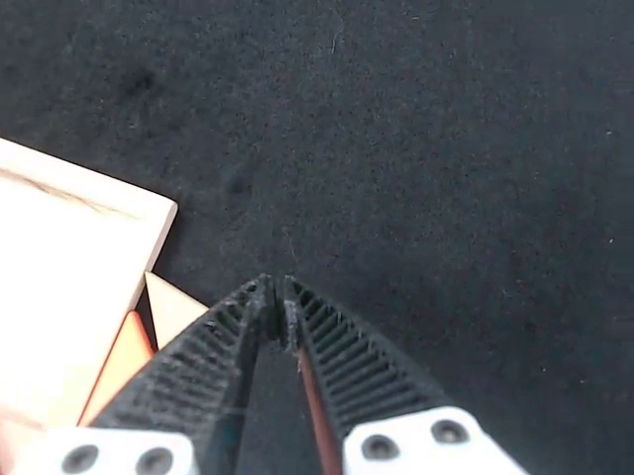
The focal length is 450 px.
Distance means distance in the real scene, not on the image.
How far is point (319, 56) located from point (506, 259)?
0.114m

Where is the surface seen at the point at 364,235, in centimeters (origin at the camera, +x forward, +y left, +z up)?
(17.8, -2.1, -0.2)

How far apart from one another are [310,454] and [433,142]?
0.131m

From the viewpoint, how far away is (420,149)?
187mm

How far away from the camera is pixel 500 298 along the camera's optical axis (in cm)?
17.9

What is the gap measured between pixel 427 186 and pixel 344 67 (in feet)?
0.201

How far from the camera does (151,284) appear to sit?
0.530 ft

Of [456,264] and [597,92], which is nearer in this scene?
[456,264]

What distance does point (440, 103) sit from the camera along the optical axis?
0.630ft

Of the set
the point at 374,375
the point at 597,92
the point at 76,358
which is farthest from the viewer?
the point at 597,92

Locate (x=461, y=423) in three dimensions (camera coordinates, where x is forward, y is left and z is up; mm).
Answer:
(82, -27, -35)

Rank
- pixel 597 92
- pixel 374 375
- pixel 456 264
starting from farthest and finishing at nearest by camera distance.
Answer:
1. pixel 597 92
2. pixel 456 264
3. pixel 374 375

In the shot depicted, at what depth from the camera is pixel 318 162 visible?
182 millimetres

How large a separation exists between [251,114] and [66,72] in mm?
74

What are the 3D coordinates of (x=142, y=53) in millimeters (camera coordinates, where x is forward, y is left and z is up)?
(183, 68, 71)

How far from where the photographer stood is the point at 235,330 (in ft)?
0.368

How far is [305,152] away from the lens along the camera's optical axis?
0.597 feet

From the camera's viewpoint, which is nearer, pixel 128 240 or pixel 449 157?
pixel 128 240

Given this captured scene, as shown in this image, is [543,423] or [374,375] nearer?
[374,375]

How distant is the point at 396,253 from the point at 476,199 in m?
0.042

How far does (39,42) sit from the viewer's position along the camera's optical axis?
17.9cm

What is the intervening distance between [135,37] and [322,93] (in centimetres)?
7.9

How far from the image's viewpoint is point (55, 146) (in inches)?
6.78
